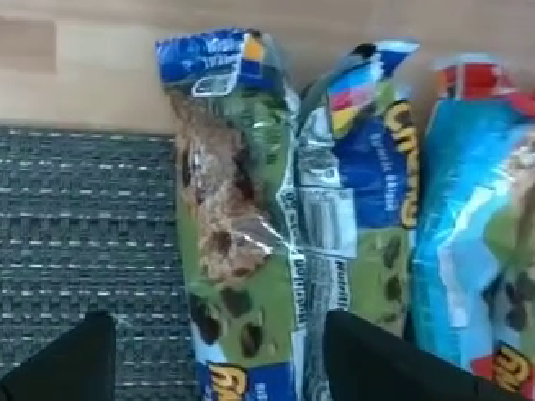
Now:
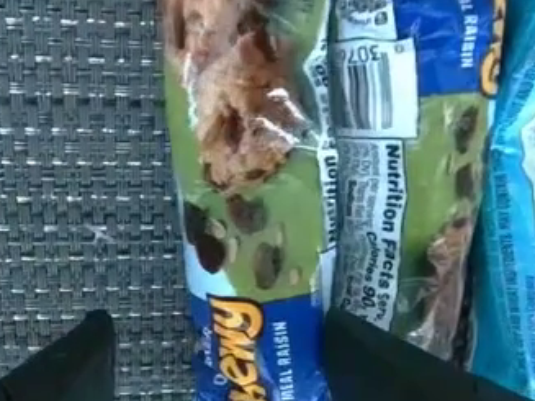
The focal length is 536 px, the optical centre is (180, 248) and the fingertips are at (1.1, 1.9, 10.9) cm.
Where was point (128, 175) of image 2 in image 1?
[144, 276]
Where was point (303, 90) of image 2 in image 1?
[274, 214]
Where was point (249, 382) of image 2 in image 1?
out of view
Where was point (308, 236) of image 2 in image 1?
[282, 318]
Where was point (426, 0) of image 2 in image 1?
[360, 163]
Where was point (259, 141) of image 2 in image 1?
[243, 249]
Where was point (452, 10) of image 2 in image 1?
[378, 171]
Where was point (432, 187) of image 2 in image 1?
[369, 292]
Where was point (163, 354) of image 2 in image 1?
out of view
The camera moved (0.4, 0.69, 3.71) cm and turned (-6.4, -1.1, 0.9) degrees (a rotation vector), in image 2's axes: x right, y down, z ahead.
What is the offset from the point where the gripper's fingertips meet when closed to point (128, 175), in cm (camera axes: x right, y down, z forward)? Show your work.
Match in image 1: (144, 276)
Lens distortion: small
With the camera's turn undone = (144, 276) rotated by (6.4, 1.1, -0.9) degrees = (154, 217)
Disparity in y = 217 - 175 = 42 px
Pixels from centre = 217 - 248 = -31 px
Depth = (focal length × move down - pixels from centre × move ahead) / disparity = (536 × 0.69 - (-31) × 3.71) / 42 = (369.84 - (-115.01)) / 42 = 484.85 / 42 = 11.5 cm
Right of the camera = (x - centre x) × depth / focal length = (128 - 180) × 11.5 / 536 = -1.1 cm
Down from the camera = (y - centre y) × depth / focal length = (175 - 248) × 11.5 / 536 = -1.6 cm
From the fingertips = (right, down, depth) - fingertips = (-1.1, -1.6, 11.5) - (1.1, 1.9, 10.9) = (-2.2, -3.5, 0.6) cm
Between the fingers? no
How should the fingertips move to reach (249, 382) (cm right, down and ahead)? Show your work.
Match in image 1: out of view, so can't triangulate
Estimated depth ≈ 10.5 cm
Right of the camera = (x - centre x) × depth / focal length = (249 - 180) × 10.5 / 536 = 1.4 cm
Down from the camera = (y - centre y) × depth / focal length = (382 - 248) × 10.5 / 536 = 2.6 cm
From the fingertips = (right, down, depth) - fingertips = (1.4, 2.6, 10.5) - (1.1, 1.9, 10.9) = (0.3, 0.7, -0.4) cm
Between the fingers? yes
